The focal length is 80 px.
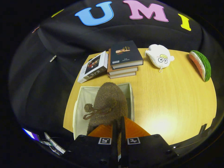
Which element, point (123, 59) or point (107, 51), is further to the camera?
point (107, 51)

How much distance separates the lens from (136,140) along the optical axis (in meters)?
0.055

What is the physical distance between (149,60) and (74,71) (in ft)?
2.973

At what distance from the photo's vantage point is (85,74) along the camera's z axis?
0.513 m

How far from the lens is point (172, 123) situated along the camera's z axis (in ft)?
0.744

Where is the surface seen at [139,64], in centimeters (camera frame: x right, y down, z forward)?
(14.3, -12.0, 37.0)

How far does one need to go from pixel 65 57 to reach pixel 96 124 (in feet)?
3.290

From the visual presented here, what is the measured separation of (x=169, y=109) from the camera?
27.4 cm

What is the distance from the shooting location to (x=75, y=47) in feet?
2.267

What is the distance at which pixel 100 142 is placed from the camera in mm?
56

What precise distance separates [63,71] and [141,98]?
3.216 feet

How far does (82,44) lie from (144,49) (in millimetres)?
612

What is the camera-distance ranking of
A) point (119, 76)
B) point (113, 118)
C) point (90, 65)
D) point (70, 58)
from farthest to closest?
point (70, 58)
point (90, 65)
point (119, 76)
point (113, 118)

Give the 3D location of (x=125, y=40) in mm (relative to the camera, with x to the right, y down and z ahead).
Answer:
(106, -458, 600)

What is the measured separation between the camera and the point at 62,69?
0.843 meters

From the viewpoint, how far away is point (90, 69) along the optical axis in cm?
49.1

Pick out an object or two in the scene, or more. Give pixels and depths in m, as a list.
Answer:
- storage box [80,102]: 0.270 m

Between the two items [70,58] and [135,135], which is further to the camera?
[70,58]
